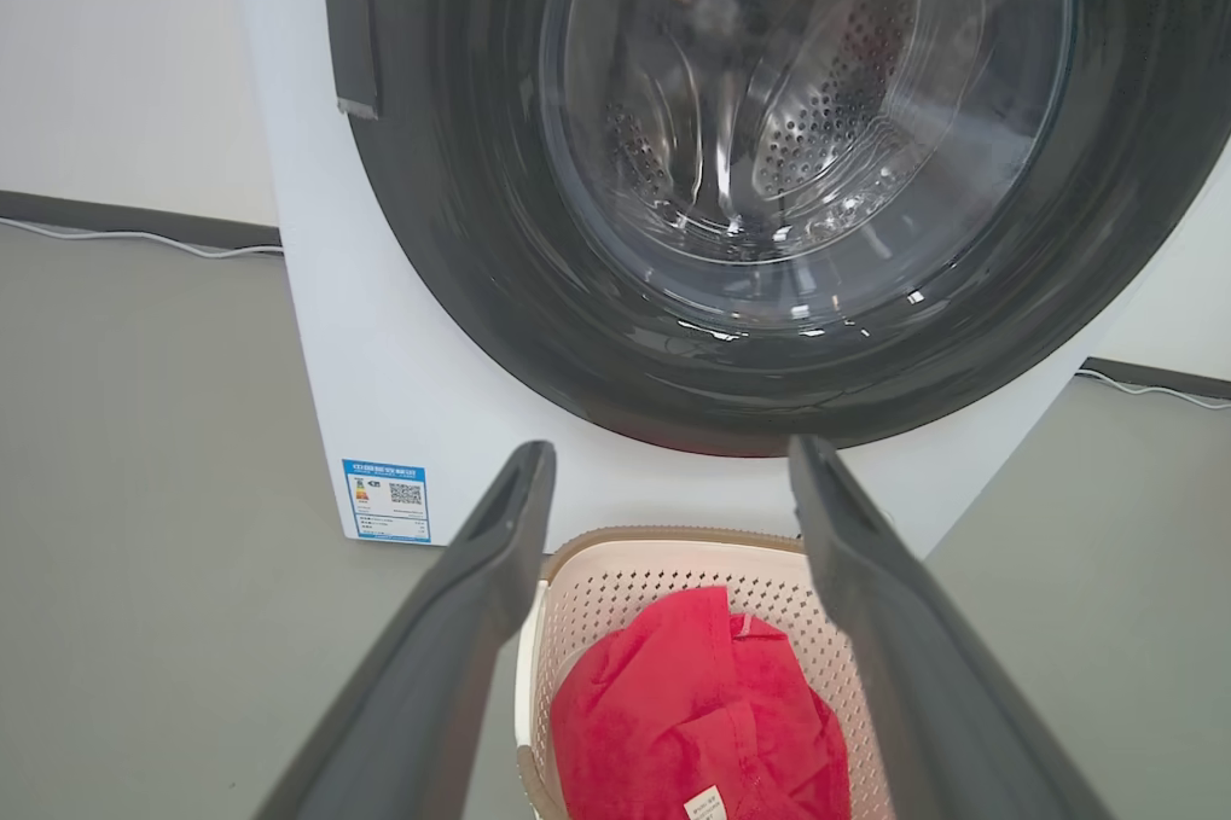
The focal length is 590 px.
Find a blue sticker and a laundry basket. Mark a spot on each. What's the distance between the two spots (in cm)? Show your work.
Blue sticker: at (389, 507), depth ≈ 55.3 cm
Laundry basket: at (626, 564), depth ≈ 50.8 cm
Gap in the image plane ≈ 23.1 cm
Depth gap = 55.3 - 50.8 = 4.5 cm
Straight-line distance = √(gap in the image plane² + depth gap²) = √(23.1² + 4.5²) = 23.5 cm
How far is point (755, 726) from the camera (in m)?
0.431
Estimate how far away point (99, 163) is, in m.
0.912
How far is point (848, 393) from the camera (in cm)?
43.8
